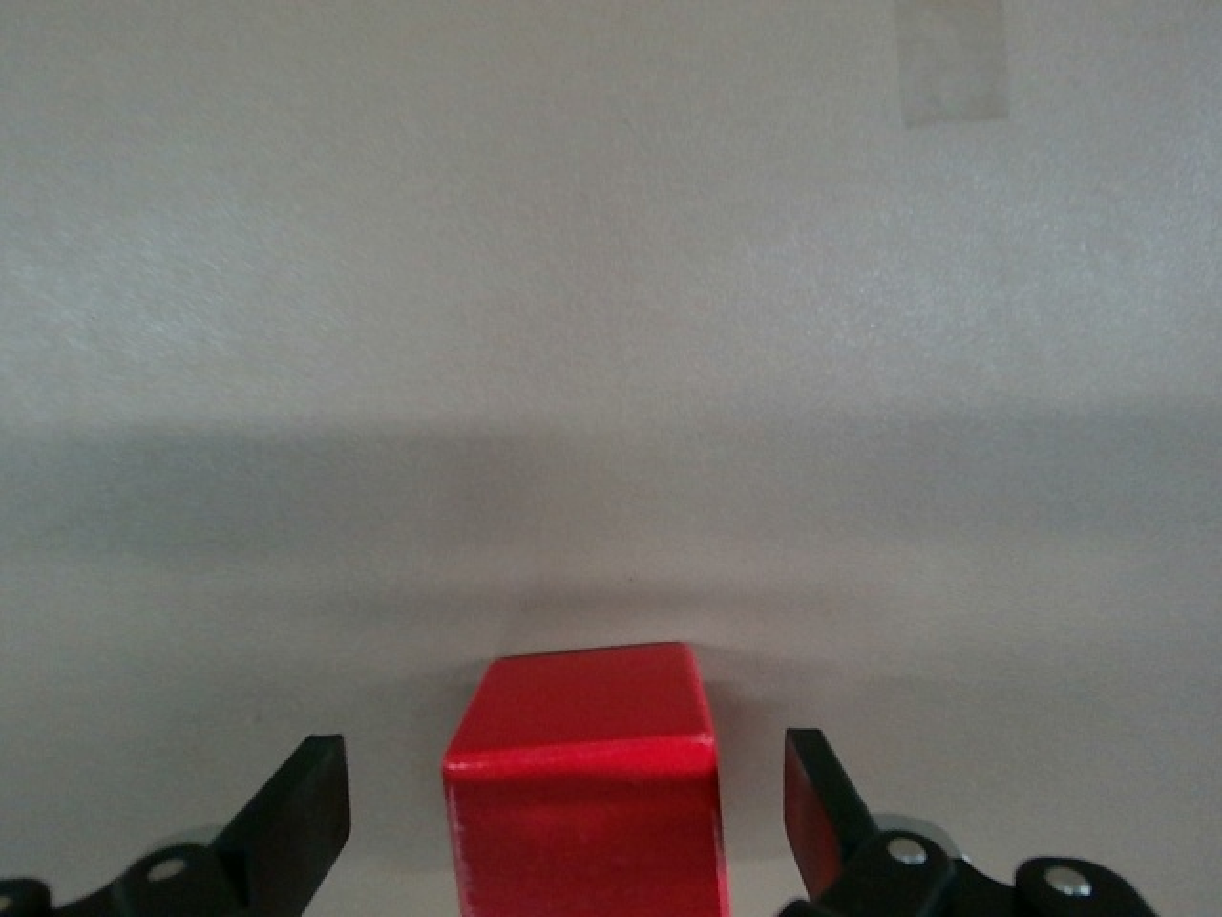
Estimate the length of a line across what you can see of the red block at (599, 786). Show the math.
Real span ≈ 4.8 cm
Edges: (447, 799), (717, 777)
Span in the image = √((717 − 447)² + (799 − 777)²) = 271 px
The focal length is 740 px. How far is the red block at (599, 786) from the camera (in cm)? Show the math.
Distance = focal length × real span ÷ span in the image = 740 × 4.8 ÷ 271 = 13.1 cm
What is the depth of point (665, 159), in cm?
16.5
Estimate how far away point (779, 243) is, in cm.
16.7
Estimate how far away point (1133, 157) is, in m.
0.165
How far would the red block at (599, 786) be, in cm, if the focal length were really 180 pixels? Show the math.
Distance = focal length × real span ÷ span in the image = 180 × 4.8 ÷ 271 = 3.2 cm
